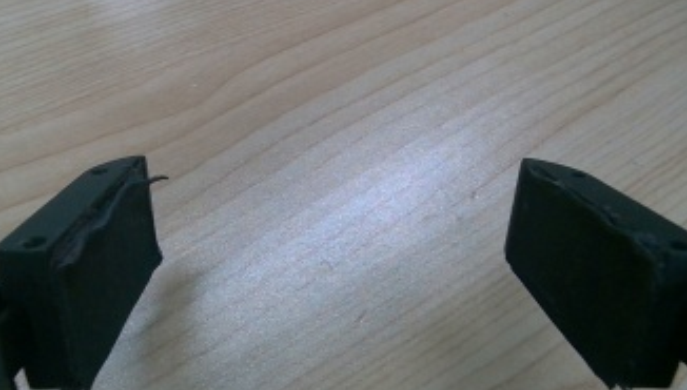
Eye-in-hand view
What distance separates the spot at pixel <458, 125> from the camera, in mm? about 153 mm
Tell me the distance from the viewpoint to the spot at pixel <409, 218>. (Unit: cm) about 13.4 cm
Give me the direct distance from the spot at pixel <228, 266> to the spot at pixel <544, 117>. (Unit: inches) about 4.6 in
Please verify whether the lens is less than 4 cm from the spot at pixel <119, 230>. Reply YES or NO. NO
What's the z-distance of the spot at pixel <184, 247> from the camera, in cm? about 12.0 cm
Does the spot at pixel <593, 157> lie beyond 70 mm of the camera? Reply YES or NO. YES
